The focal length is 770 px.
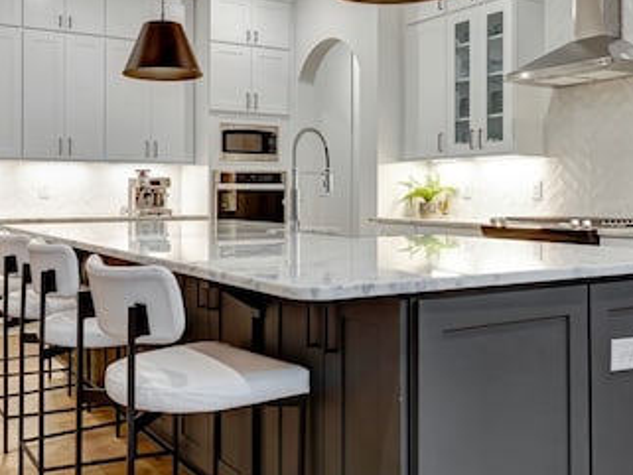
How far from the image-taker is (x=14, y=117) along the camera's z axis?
18.9 feet

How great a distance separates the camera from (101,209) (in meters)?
6.48

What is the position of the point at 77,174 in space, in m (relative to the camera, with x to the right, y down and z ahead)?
(-2.02, -0.54, 6.35)

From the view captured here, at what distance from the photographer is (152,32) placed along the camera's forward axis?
12.1ft

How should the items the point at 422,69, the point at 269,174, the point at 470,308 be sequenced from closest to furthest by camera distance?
the point at 470,308 < the point at 422,69 < the point at 269,174

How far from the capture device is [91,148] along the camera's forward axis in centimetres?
612

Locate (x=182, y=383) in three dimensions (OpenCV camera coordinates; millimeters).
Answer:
(-335, 361, 1915)

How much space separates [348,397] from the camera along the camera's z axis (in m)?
1.94

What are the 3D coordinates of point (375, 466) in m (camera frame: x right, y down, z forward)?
(0.14, 0.53, 1.85)

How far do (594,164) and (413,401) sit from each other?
3602 millimetres

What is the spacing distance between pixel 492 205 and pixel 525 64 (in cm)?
113

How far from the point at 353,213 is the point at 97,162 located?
2.17m

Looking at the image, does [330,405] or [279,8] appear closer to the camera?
[330,405]

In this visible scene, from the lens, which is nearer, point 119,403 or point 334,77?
point 119,403

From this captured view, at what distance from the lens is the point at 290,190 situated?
10.9ft

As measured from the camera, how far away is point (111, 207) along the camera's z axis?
6.56m

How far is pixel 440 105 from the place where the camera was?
5.55m

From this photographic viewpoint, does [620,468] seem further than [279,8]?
No

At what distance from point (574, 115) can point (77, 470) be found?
13.0 ft

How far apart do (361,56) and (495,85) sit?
1.23 metres

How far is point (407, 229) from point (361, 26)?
165 centimetres

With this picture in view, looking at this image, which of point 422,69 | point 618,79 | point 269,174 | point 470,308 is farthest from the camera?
point 269,174

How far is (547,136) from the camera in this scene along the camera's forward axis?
5.20m
